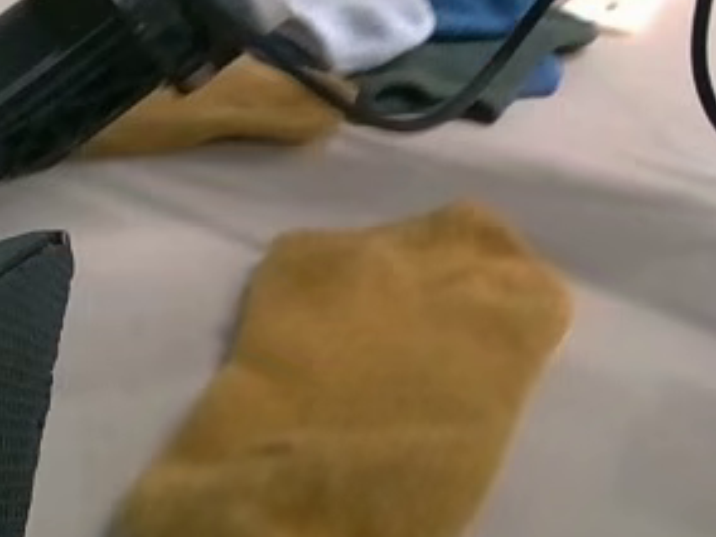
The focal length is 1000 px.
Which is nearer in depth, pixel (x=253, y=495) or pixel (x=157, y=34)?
Pixel (x=253, y=495).

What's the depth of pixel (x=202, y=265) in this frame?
~31.0 centimeters.

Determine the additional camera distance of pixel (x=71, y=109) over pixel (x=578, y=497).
~9.3 centimeters.

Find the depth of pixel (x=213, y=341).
~28.0 centimeters.

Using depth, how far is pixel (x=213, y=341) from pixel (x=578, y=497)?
~10.6 centimeters.

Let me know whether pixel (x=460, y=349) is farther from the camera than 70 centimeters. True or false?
False.

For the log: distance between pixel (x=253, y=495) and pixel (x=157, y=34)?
~15.7 centimeters.

